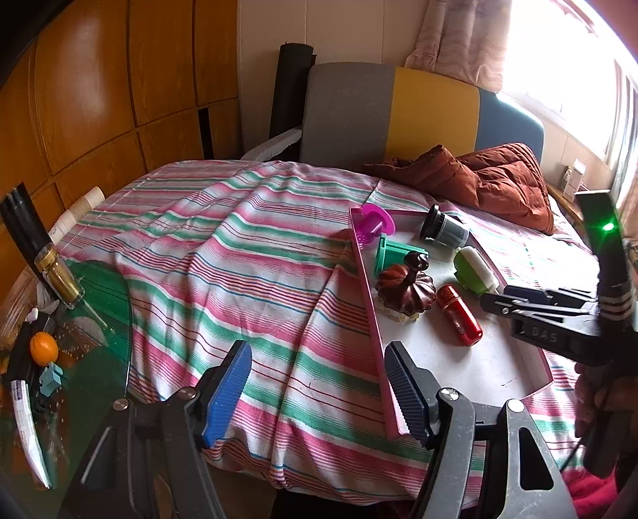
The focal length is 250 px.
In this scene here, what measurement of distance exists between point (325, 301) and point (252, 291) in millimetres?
85

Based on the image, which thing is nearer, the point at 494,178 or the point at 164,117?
the point at 494,178

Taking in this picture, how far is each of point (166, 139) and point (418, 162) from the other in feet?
3.18

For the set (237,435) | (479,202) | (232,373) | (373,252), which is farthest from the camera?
(479,202)

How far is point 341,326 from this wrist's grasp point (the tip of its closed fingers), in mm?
111

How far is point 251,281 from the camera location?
11.14 inches

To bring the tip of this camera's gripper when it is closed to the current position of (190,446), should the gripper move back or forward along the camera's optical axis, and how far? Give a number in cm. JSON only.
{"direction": "back", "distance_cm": 8.1}

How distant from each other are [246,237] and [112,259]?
0.25 m

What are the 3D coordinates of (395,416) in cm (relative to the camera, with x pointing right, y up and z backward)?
(5.5, -9.7, -14.7)

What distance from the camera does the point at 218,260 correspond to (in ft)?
1.02

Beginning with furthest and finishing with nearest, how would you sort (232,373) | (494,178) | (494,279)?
(494,178) → (494,279) → (232,373)

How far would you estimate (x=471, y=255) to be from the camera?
241 millimetres

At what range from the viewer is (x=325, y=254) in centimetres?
31.8

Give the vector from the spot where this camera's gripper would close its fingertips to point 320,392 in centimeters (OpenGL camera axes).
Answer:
(0.3, -6.0, -5.9)

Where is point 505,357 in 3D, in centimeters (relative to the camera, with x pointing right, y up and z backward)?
(20.7, -8.6, -20.1)

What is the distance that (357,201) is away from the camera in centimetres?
42.1

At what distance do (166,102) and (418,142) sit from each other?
1.07m

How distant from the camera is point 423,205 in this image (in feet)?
1.43

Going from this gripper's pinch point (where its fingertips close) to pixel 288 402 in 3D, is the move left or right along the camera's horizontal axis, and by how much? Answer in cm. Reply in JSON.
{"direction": "left", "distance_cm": 2.3}

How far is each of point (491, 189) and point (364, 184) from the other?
0.29 metres

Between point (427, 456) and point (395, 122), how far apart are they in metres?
1.06

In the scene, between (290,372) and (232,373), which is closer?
(232,373)

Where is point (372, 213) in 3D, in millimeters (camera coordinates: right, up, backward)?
(74, 87, -315)

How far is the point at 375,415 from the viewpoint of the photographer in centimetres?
17.4

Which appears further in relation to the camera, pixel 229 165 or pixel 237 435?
pixel 229 165

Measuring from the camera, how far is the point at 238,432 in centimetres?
16.2

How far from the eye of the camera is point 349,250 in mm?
317
